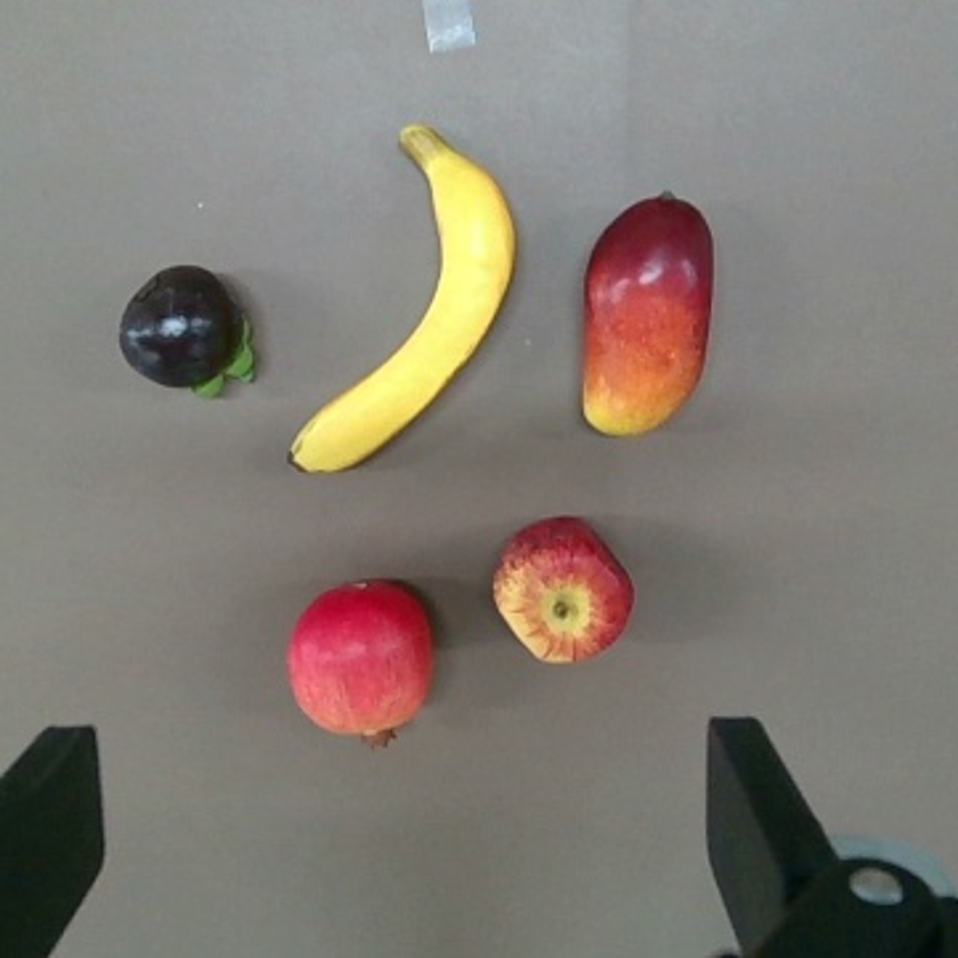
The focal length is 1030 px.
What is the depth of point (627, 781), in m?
0.588
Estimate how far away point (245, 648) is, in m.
0.585
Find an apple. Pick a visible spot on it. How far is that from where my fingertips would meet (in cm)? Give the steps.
Where the fingertips would meet: at (410, 745), depth ~ 16.4 cm
Apple: at (561, 590), depth ~ 51.0 cm
Ahead = object depth - fingertip depth = 51.0 - 16.4 = 34.6 cm
Right of the fingertips ~ 5.3 cm
Down from the fingertips ~ 5.4 cm
Straight-line distance = sqrt(ahead**2 + right**2 + down**2) = sqrt(34.6**2 + 5.3**2 + 5.4**2) = 35.4 cm
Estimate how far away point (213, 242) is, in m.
0.550
